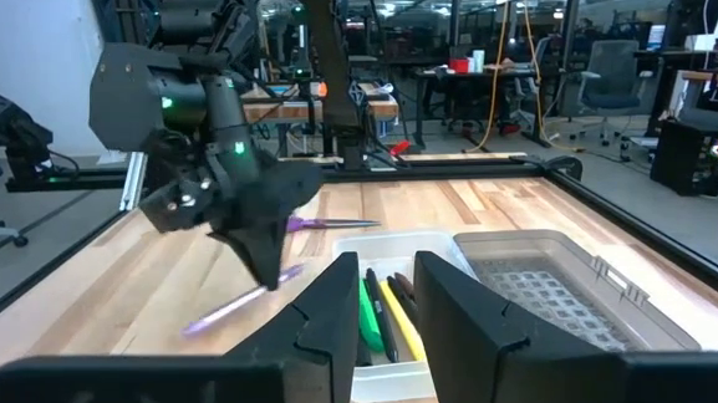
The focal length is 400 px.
Quick one: depth of the surface at (26, 97)?
146.0 inches.
How far away does the surface at (133, 338) sit from the point where this was shot?
15.0 inches.
Depth reading at the surface at (472, 200)?
26.6 inches.
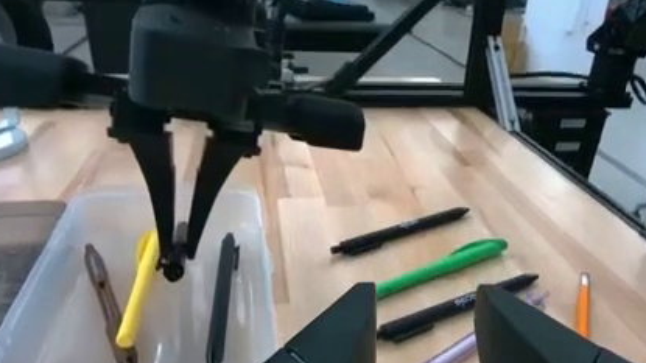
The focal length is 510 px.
Quick one: depth of the surface at (523, 320)?
3.2 inches.
How far away does the surface at (80, 78) sit from the point where this was shot?
10.3 inches.
Depth reading at the surface at (218, 178)?
11.4 inches.
